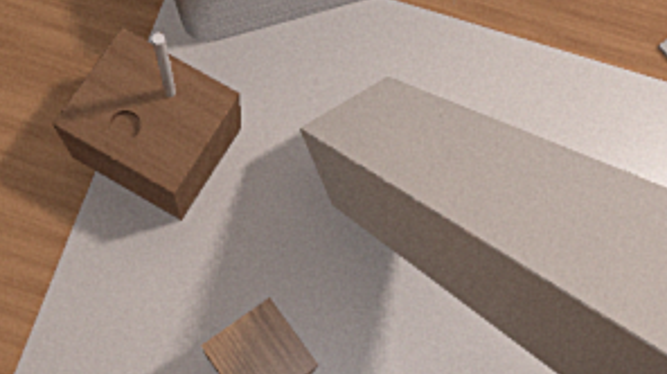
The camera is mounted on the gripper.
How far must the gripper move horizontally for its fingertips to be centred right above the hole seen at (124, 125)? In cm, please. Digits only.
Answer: 15.3
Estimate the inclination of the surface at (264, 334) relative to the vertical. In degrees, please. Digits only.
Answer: 90
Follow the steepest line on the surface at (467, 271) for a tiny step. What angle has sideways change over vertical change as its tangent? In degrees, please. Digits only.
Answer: 0
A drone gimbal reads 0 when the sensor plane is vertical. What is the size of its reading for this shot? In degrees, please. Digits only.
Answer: 71
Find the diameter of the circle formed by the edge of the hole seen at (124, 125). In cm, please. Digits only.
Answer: 1.4
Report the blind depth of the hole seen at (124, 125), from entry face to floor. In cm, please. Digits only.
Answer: 0.4
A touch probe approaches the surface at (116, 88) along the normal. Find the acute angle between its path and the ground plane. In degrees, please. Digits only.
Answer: 90
